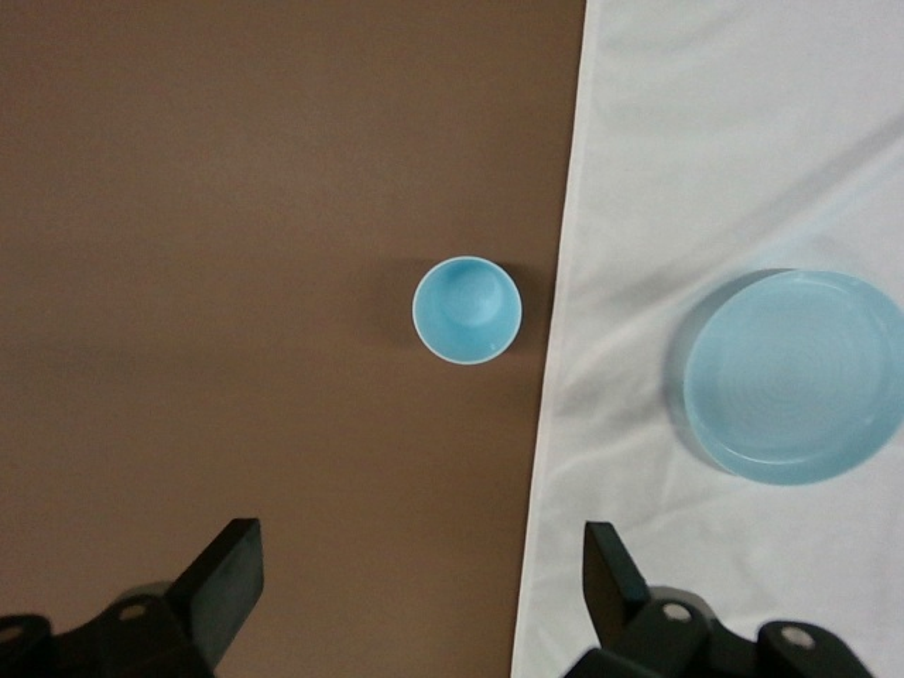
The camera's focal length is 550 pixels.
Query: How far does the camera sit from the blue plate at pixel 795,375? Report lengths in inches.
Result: 18.1in.
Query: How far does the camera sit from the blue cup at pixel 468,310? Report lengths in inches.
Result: 17.9in.
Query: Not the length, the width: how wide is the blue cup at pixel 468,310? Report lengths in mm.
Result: 84mm.
